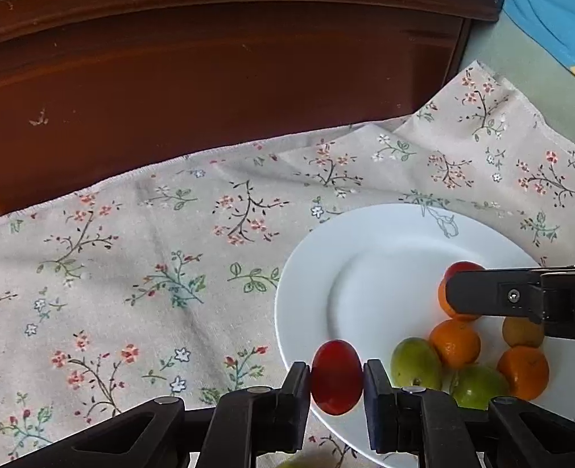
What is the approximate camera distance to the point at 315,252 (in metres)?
0.27

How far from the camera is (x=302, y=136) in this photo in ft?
1.23

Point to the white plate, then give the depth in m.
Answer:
[317, 286], 0.254 m

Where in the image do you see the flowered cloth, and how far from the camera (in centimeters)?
(56, 275), 25.1 centimeters

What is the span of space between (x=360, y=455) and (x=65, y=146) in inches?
11.31

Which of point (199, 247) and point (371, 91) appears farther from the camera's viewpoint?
point (371, 91)

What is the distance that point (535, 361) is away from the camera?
201mm

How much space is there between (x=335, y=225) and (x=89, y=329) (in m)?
0.17

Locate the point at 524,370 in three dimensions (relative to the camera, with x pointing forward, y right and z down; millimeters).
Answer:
(199, 129, 74)

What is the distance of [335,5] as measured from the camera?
29.4cm

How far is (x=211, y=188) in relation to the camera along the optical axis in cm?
30.7

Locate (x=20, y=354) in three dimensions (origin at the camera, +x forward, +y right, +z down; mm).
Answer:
(210, -162, 67)

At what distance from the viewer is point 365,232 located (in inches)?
11.47

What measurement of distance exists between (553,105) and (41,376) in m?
0.43

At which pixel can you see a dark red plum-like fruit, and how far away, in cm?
(337,377), 13.9 cm

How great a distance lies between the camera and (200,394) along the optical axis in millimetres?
205

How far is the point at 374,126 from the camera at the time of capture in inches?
15.16

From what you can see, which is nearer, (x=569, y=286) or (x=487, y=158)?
(x=569, y=286)

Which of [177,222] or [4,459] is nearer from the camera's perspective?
[4,459]

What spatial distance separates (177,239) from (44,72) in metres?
0.15
